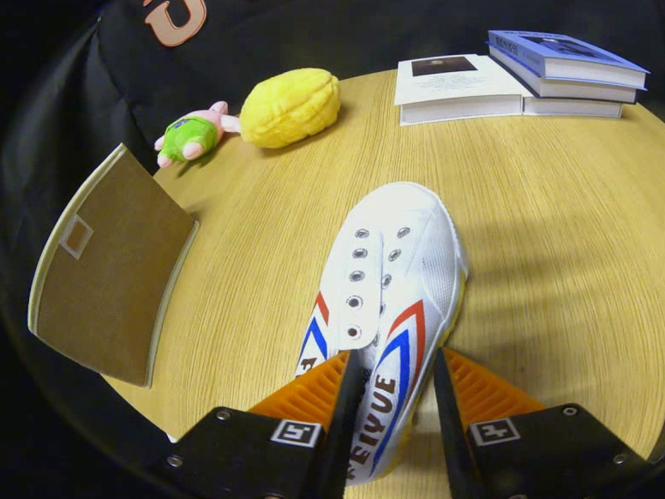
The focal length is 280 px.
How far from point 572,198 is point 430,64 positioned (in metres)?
0.394

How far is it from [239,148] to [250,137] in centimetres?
14.9

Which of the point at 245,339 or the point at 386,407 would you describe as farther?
the point at 245,339

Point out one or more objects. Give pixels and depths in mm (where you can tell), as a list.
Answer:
- brown storage box [107,263]
- wooden table [596,263]: 132 mm
- white canvas shoe [403,255]
- yellow plush fruit [290,107]: 316 mm

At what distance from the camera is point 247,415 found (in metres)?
0.080

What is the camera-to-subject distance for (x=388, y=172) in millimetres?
272

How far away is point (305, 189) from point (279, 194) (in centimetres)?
3.6

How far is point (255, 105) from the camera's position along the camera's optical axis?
32.4 centimetres

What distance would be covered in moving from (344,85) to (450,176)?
0.437 metres

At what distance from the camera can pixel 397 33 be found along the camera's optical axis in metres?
0.458

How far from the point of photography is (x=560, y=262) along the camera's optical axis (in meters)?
0.148

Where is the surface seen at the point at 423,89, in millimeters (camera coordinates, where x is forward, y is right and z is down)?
(300, 107, -243)

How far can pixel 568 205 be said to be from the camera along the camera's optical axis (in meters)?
0.167

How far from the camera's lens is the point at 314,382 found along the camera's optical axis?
0.375 feet

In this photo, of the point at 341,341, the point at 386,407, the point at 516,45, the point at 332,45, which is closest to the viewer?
the point at 386,407

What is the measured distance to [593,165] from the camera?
0.565 ft

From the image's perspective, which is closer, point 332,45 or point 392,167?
point 392,167

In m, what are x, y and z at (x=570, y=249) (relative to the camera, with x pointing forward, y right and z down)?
(0.148, 0.167, 0.002)
